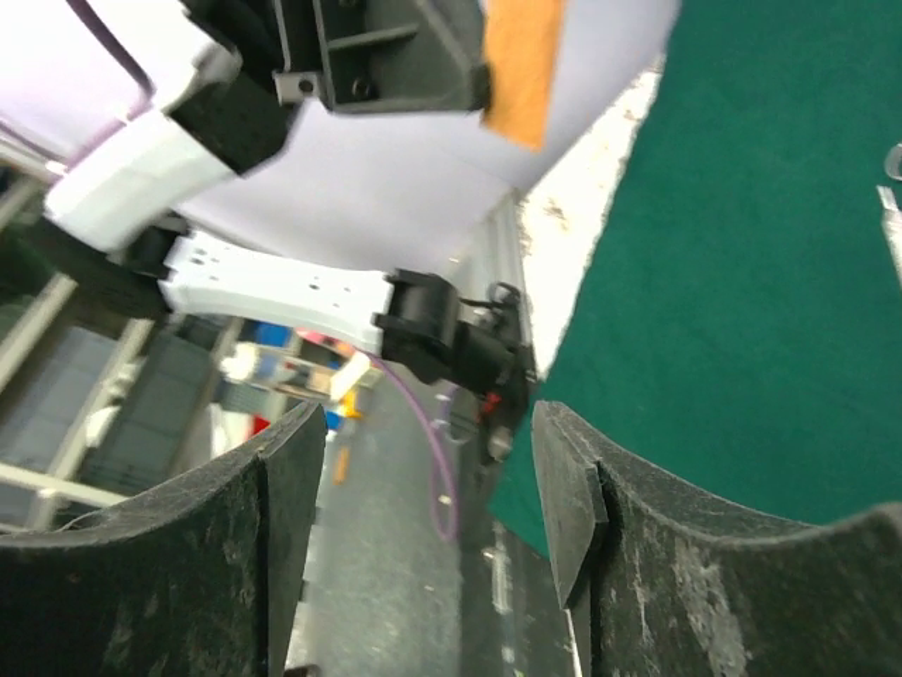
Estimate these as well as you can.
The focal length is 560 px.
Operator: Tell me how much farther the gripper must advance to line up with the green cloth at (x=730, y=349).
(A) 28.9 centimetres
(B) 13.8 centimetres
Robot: (B)
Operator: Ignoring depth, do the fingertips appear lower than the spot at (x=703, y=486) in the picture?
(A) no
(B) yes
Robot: (A)
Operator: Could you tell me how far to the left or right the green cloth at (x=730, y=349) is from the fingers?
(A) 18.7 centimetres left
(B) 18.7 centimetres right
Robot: (B)
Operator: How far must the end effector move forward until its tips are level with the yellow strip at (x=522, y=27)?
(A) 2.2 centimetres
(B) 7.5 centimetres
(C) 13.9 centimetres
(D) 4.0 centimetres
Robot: (B)
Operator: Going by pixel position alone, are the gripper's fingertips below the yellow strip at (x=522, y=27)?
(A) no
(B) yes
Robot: (B)
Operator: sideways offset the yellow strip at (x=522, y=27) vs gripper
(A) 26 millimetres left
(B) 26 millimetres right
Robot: (B)
